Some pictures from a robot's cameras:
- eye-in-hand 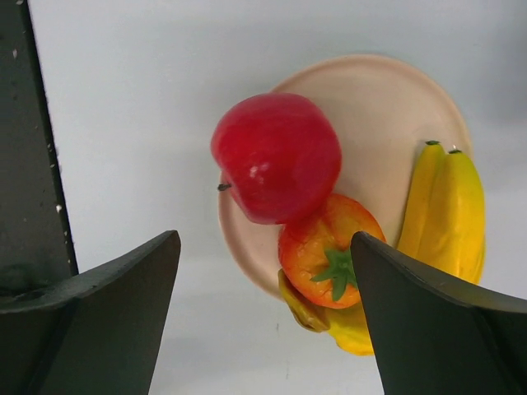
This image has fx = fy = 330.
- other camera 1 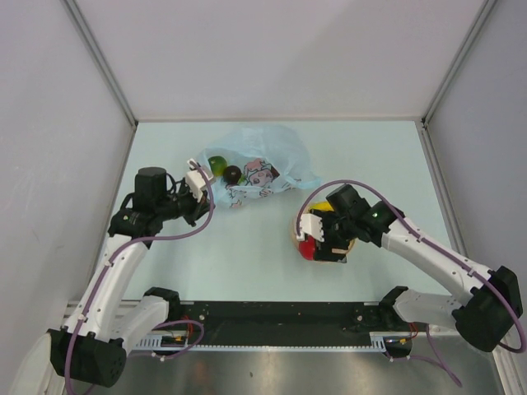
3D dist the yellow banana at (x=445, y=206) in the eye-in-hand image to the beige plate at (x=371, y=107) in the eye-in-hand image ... 9.0 cm.
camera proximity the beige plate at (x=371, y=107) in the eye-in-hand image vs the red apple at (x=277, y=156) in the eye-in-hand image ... The red apple.
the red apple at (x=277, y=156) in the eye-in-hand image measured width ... 7.0 cm.
